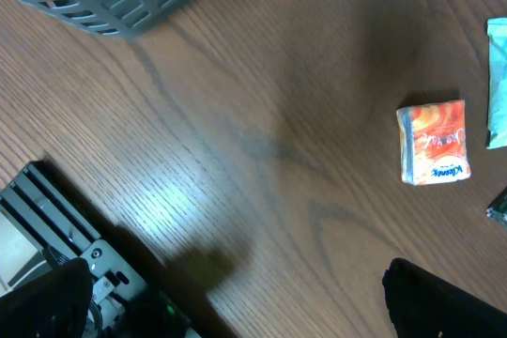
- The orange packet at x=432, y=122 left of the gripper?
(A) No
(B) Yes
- (A)
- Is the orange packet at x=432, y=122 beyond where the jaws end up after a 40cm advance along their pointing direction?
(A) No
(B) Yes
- (A)
